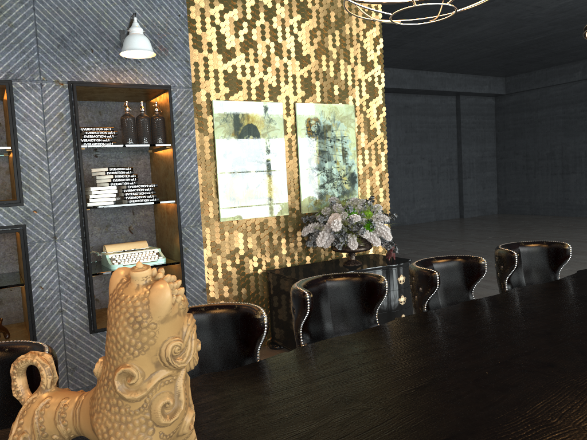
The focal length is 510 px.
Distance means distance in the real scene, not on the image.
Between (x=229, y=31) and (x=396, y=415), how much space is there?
3.94 meters

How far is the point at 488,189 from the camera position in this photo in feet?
54.2

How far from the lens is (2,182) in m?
3.96

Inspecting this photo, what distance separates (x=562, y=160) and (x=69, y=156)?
48.0 ft

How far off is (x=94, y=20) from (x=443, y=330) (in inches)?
127

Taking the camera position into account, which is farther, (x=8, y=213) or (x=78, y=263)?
(x=78, y=263)

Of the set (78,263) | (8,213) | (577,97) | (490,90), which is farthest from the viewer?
(490,90)

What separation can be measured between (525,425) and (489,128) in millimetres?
16540

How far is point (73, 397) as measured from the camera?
1.11 meters

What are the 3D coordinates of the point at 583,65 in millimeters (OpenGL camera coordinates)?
(7928, 4094, -13880)

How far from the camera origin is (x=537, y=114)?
50.3 ft

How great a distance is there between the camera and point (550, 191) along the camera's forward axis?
15184mm

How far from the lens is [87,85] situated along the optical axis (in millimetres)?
3646

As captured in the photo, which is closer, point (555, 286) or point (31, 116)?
point (555, 286)

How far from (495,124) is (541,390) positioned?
16547 millimetres

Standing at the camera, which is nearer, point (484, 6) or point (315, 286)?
point (315, 286)

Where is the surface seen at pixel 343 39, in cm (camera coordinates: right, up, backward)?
(51, 180, -520)

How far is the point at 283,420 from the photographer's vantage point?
1413mm

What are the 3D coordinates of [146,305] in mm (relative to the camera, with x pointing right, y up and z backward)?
(-278, -171, -962)

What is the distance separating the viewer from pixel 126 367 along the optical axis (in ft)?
3.17

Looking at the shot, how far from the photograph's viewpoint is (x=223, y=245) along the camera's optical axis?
15.1ft

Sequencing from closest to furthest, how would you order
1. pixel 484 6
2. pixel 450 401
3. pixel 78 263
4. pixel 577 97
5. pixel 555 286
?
1. pixel 450 401
2. pixel 555 286
3. pixel 78 263
4. pixel 484 6
5. pixel 577 97

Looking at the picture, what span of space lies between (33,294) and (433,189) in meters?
13.4
